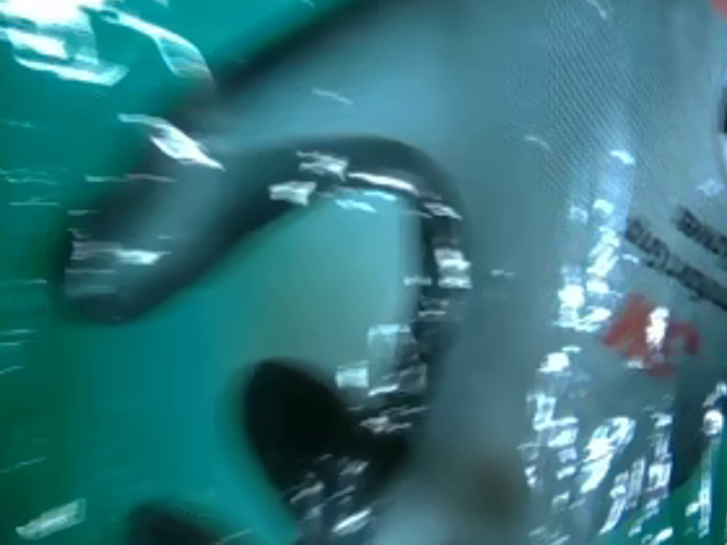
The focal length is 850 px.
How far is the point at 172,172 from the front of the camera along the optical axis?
106mm

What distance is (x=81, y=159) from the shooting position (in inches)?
4.06

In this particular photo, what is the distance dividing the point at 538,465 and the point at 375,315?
0.109ft

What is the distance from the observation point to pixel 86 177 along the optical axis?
104mm

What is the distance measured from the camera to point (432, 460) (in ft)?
0.397

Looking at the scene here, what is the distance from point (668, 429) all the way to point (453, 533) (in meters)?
0.035

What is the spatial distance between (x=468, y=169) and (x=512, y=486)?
45 mm

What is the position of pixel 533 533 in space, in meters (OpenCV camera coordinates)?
(0.024, 0.038, 0.127)

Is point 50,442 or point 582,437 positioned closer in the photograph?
point 50,442

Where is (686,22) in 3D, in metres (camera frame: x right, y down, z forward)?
(0.043, -0.034, 0.123)

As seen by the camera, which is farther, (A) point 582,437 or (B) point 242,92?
(A) point 582,437

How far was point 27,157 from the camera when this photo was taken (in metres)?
0.102

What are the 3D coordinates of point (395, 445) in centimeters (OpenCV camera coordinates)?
(0.4, 2.4, 11.9)

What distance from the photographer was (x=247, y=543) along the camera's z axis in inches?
4.54

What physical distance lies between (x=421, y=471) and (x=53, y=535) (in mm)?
52

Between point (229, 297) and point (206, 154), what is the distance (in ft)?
0.062

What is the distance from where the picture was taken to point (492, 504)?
124mm

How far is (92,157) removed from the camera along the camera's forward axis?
0.339ft

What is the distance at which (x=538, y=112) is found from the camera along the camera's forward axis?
119 millimetres

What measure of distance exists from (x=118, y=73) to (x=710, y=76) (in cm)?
8.0
